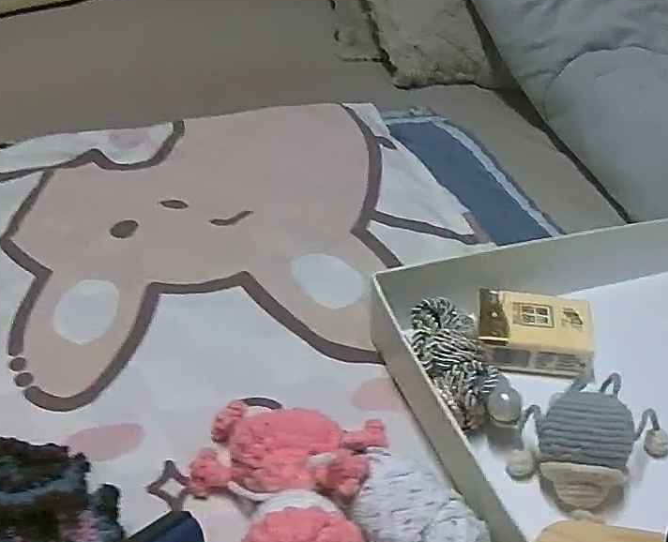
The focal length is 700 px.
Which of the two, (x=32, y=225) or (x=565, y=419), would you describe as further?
(x=32, y=225)

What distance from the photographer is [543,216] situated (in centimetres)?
57.7

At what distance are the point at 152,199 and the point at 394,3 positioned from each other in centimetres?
45.7

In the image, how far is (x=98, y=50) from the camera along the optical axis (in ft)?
2.84

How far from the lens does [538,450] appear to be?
0.37 m

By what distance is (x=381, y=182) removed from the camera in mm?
579

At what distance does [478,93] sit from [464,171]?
0.27m

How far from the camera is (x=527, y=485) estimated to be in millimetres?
348

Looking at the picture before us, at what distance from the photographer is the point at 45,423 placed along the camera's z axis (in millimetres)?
375

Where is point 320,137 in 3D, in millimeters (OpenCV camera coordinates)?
(-14, -123, 637)

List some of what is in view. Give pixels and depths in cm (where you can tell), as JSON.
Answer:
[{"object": "grey crochet toy", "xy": [583, 445], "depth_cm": 31.9}, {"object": "yellow carton", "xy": [542, 328], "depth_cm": 41.3}, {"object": "shallow white box", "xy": [550, 246], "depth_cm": 45.9}, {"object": "pink crochet doll", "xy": [296, 516], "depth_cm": 28.5}, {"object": "cartoon-print blanket", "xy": [109, 253], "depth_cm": 50.5}, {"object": "striped rope knot", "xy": [448, 349]}]

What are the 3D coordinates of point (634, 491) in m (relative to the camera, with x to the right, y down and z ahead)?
(0.162, 0.119, 0.341)

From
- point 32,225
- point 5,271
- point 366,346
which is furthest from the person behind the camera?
point 32,225

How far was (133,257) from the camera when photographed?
0.50m

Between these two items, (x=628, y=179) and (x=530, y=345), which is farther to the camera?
(x=628, y=179)

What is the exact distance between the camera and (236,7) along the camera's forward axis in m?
1.00

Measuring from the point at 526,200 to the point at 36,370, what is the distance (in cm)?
41.8

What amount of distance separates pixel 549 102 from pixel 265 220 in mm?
353
